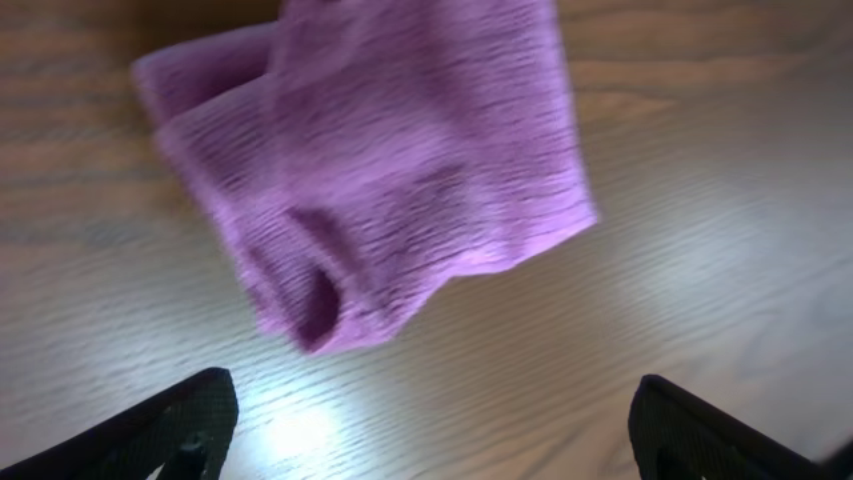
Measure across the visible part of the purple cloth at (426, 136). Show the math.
True size: about 13.1 cm
Edge pixels: (210, 219), (567, 83)
Size in pixels = sqrt((567 - 210)^2 + (219 - 83)^2) = 382 px
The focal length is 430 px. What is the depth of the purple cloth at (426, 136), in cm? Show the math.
Distance = focal length * true size / size in pixels = 430 * 13.1 / 382 = 14.7 cm
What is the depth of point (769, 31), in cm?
27.2
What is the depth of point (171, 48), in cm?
12.7
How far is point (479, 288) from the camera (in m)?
0.218
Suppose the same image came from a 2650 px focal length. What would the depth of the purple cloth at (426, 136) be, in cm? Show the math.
Distance = focal length * true size / size in pixels = 2650 * 13.1 / 382 = 90.9 cm
